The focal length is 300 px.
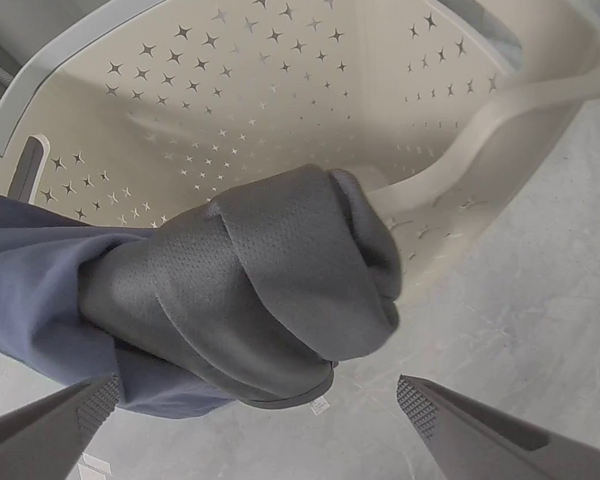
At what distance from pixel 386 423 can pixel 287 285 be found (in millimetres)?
340

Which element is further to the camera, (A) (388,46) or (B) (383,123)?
(B) (383,123)

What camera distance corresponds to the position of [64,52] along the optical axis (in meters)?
0.203

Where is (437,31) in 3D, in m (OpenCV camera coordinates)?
(0.111, -0.156, 0.194)

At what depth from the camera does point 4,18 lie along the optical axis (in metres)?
0.305

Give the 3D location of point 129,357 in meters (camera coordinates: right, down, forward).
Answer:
(-0.075, 0.054, 0.117)

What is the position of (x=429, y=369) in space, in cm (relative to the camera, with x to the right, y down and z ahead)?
(16.5, 16.1, 35.5)

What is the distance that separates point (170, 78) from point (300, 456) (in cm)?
47.3

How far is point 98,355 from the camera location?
102 mm

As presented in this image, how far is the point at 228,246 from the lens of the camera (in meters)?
0.102

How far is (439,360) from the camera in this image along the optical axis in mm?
357

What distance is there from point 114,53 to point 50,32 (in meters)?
0.423

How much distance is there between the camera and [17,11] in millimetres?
317

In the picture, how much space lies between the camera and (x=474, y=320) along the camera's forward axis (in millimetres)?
366

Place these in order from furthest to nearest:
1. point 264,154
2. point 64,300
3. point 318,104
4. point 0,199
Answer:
point 264,154
point 318,104
point 0,199
point 64,300

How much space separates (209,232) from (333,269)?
0.150 ft

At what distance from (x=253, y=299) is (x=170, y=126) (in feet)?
0.991

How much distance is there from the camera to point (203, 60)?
0.867 feet

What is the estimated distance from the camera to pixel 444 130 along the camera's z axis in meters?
0.246

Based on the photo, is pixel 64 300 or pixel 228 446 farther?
pixel 228 446

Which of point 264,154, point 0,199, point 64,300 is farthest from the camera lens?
point 264,154

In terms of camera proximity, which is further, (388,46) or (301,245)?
(388,46)

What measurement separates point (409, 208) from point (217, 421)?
40.5 centimetres
